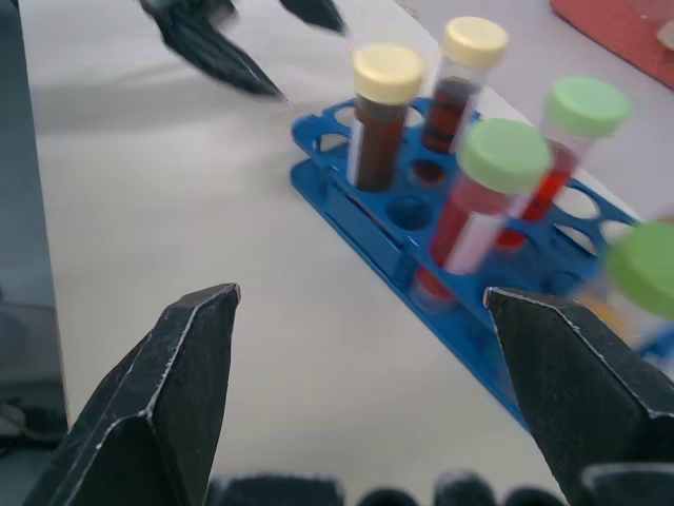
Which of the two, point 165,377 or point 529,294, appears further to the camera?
point 529,294

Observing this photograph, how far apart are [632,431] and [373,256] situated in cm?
19.9

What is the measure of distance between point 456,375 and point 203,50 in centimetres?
22.2

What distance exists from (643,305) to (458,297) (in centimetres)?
8.2

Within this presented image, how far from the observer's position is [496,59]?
0.721 ft

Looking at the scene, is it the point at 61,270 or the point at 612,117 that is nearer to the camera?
the point at 612,117

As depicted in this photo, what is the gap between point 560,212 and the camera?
0.250 m

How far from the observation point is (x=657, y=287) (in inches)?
5.23

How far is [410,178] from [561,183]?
83 millimetres

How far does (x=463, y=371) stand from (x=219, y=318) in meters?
0.179

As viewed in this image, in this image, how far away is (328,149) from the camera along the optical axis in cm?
26.9

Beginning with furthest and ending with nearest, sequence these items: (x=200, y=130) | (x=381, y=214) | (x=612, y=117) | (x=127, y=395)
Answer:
1. (x=200, y=130)
2. (x=381, y=214)
3. (x=612, y=117)
4. (x=127, y=395)

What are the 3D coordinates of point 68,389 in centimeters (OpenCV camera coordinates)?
(-12.9, 6.7, 20.2)

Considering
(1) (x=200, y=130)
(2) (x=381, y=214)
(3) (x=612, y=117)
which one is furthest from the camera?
(1) (x=200, y=130)

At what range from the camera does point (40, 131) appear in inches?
12.10

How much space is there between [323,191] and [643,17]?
0.402 m

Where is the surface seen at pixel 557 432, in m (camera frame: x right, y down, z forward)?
(0.041, 0.033, 0.075)

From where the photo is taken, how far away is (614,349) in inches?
2.60

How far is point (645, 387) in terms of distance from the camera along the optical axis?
2.35 inches

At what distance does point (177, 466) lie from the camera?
2.45 inches

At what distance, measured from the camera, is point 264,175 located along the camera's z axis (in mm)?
300

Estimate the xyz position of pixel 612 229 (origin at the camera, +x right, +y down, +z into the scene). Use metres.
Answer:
(0.180, -0.015, 0.265)

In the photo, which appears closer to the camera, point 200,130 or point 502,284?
point 502,284
